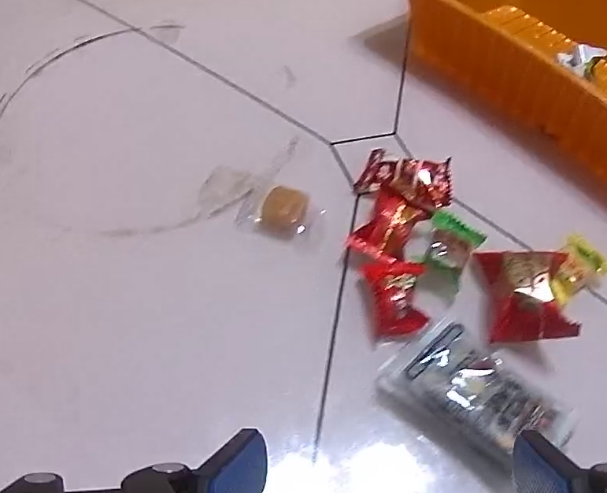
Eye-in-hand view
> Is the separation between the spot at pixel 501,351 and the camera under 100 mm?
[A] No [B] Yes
[A] No
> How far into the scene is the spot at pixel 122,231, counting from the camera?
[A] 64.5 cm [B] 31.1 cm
[B] 31.1 cm
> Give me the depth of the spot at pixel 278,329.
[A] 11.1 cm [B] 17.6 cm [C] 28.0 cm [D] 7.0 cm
[C] 28.0 cm
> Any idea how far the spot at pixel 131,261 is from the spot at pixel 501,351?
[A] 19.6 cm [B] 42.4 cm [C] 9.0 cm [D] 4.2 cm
[A] 19.6 cm
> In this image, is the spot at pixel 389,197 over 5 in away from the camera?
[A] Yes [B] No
[A] Yes
